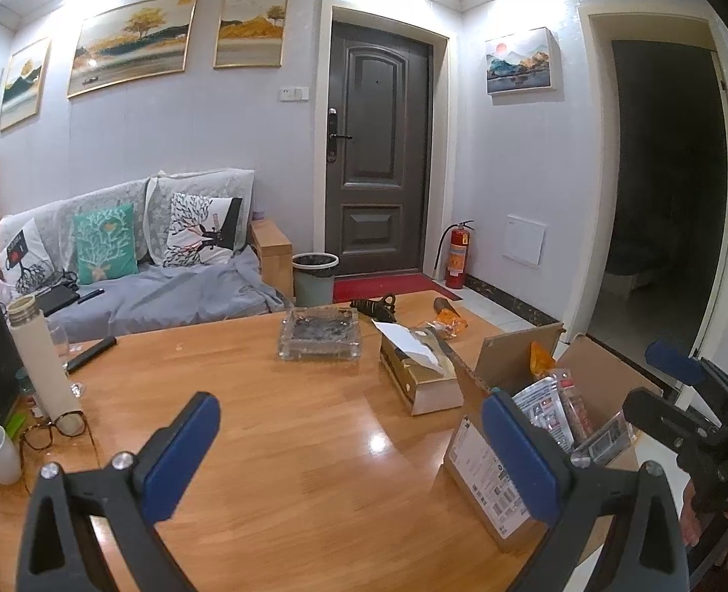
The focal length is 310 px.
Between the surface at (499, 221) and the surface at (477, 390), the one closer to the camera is the surface at (477, 390).
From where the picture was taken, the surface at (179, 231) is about 1.35 m away.
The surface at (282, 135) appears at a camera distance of 1.59 m.
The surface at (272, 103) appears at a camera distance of 1.50 m.
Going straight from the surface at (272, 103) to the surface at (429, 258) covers 1.65 m.
